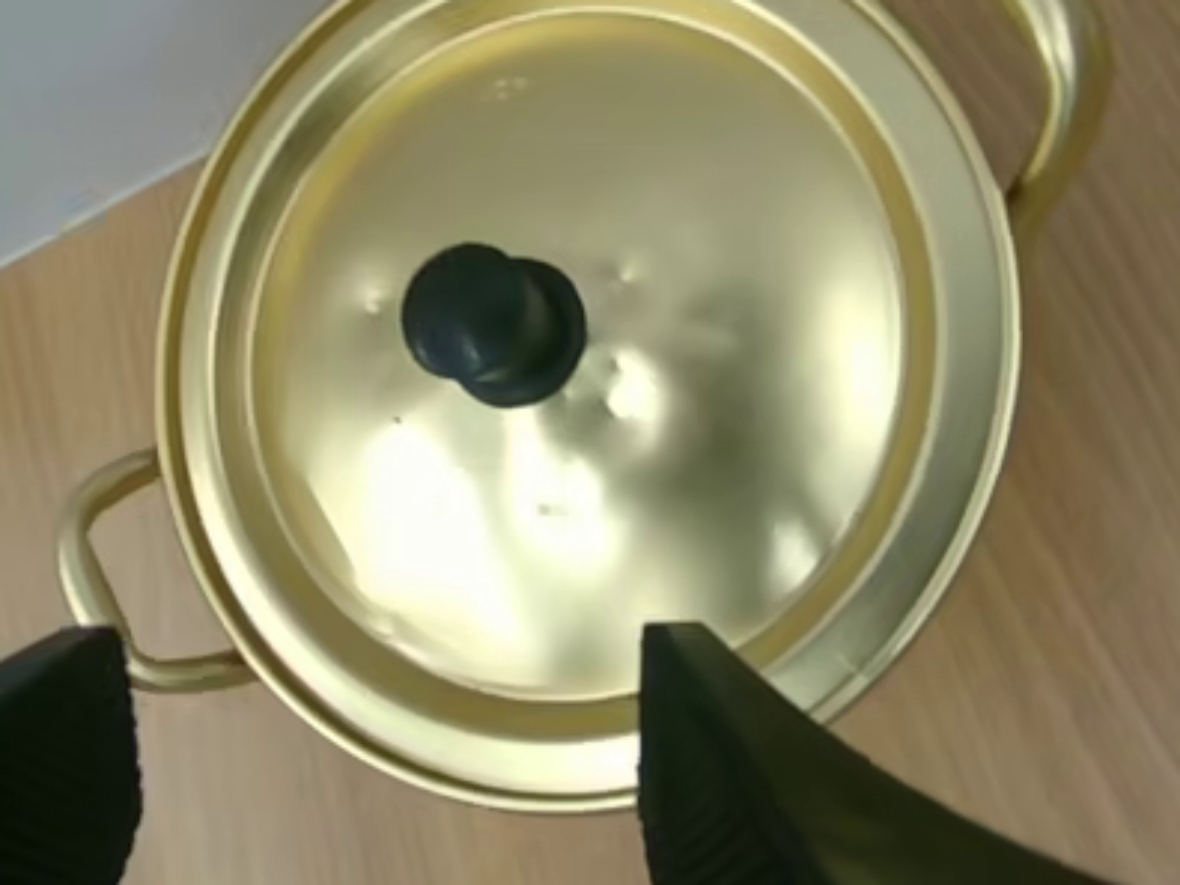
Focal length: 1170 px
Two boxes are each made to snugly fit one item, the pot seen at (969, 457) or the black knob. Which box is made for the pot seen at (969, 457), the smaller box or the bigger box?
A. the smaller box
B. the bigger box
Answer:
B.
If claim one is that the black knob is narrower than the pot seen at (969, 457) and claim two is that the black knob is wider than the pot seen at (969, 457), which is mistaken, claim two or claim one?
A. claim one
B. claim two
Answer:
B.
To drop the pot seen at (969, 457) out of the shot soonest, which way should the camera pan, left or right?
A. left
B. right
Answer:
A.
